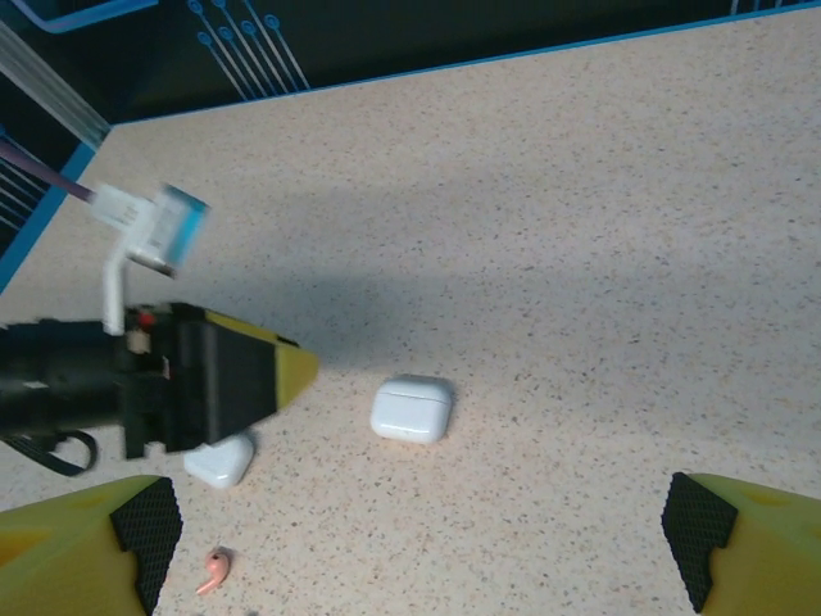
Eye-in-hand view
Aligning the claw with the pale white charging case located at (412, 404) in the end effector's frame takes 0.2 cm left and 15.0 cm down.
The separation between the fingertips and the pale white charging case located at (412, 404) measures 27.6 cm.
